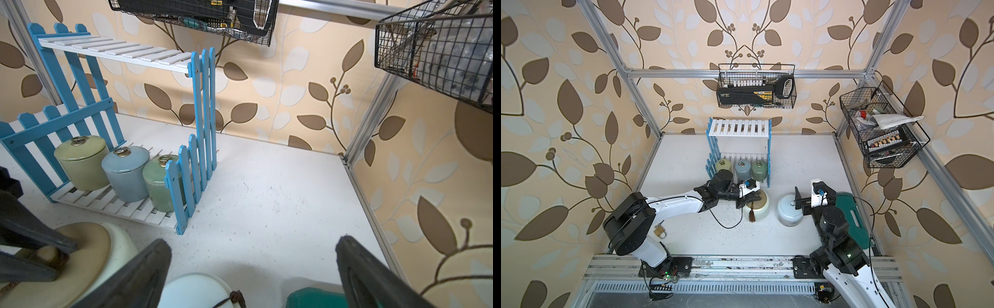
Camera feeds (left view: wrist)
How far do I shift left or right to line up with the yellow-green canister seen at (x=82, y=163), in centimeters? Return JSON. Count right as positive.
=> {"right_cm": -33.5}
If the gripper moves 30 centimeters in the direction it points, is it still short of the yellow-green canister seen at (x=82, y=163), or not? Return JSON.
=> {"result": false}
